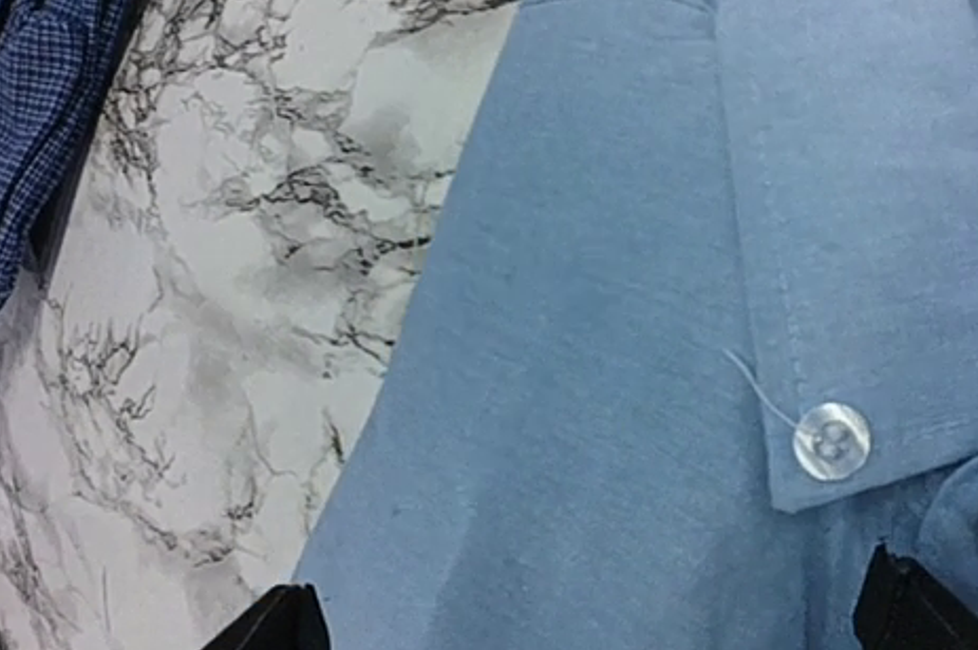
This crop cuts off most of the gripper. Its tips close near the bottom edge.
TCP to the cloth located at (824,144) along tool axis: 4.4 centimetres
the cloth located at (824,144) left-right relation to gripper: Right
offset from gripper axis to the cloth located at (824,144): Right by 3.9 centimetres, up by 5.6 centimetres
